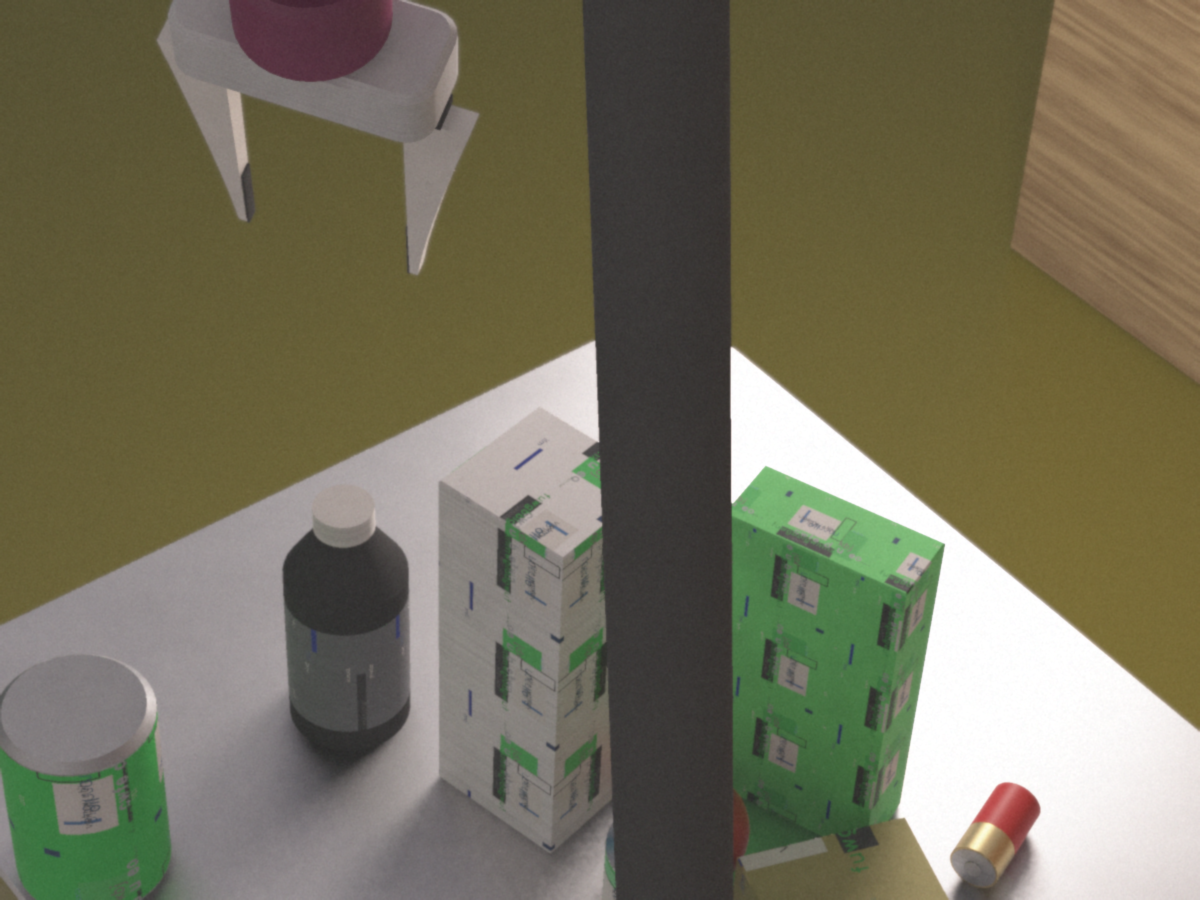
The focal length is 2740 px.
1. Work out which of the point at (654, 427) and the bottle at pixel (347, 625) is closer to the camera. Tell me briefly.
The nearer one is the point at (654, 427).
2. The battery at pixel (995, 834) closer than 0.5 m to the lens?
No
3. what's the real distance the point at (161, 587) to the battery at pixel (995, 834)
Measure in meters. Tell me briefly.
About 0.46 m apart.
